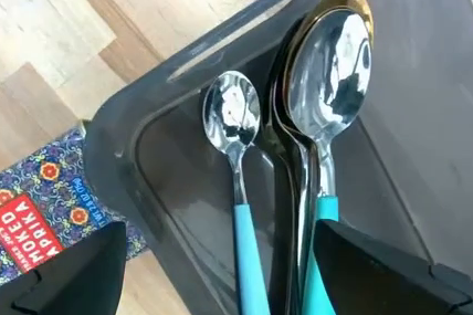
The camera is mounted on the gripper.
[request] If the gripper's fingertips can go 26 cm, is the red paprika tin at 20,231 too far away to reach in a straight line?
[reply] No
[request] With the gripper held still, toward which side of the image should the grey tray at 164,82 be moved to come in line with it?
[reply] Right
[request] To get to the red paprika tin at 20,231, does the grey tray at 164,82 need to travel up or down in the frame?
[reply] Down
[request] fingertips past the grey tray at 164,82 after moving the gripper 5 cm forward?
[reply] No
